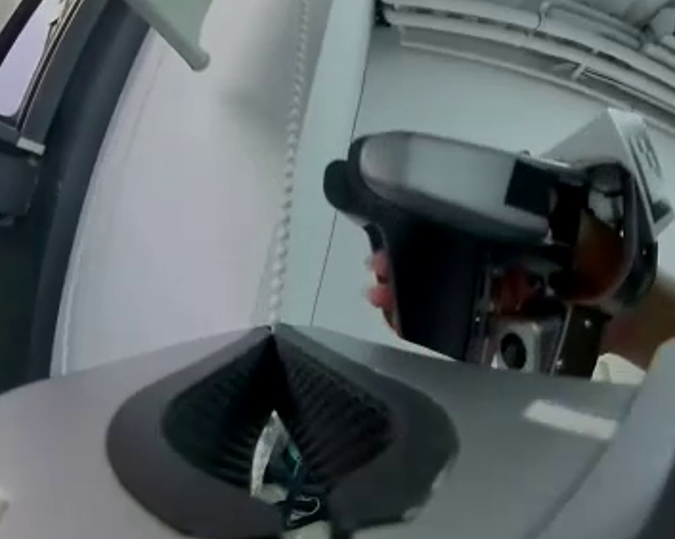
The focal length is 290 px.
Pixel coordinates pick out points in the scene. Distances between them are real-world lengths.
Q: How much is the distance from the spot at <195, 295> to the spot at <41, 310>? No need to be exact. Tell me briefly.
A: Somewhere around 20 cm.
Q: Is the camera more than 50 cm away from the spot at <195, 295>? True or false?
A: false
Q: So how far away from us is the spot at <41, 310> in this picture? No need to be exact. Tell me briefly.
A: 22 cm, roughly.
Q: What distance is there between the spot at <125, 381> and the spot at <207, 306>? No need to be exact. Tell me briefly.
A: Around 18 cm.
